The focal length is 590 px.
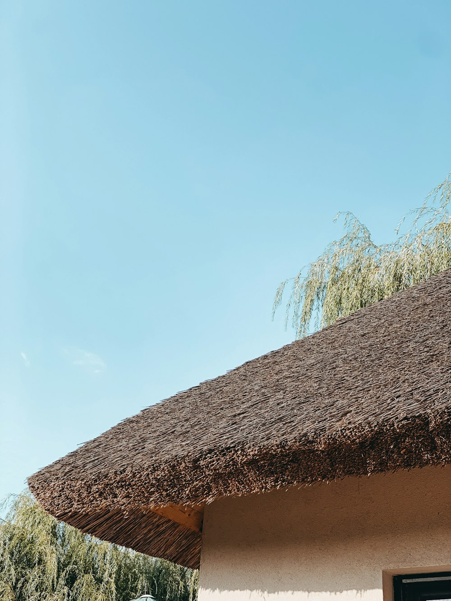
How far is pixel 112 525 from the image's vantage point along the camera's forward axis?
3465 mm

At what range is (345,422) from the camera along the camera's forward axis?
6.75ft

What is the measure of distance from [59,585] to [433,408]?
718 cm

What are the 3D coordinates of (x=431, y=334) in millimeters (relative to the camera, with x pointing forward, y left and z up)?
(2824, -980, -161)

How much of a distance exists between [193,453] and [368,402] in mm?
735

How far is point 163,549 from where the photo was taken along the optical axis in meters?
4.11

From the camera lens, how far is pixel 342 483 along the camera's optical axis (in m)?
2.80

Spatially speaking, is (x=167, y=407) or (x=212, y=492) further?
(x=167, y=407)

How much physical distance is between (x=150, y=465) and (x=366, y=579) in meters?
1.04

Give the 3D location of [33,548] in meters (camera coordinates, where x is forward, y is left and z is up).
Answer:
(7.91, 2.56, -3.29)

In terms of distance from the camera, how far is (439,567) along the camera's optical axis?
7.92 feet

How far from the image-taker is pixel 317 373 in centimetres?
297

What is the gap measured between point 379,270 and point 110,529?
15.8 feet

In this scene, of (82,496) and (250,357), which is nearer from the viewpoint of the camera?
(82,496)

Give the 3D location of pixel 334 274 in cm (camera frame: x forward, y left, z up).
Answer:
(777, -142, 34)

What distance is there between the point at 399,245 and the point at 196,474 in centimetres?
549

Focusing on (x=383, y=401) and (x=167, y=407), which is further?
(x=167, y=407)

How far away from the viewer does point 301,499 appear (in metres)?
2.90

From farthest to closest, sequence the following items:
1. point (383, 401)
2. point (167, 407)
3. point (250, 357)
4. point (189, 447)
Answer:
1. point (250, 357)
2. point (167, 407)
3. point (189, 447)
4. point (383, 401)

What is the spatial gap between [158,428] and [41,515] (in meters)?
6.04

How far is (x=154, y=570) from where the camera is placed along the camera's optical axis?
329 inches

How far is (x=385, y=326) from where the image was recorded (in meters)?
3.47

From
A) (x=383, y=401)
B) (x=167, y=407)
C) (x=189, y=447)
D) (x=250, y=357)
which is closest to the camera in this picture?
(x=383, y=401)
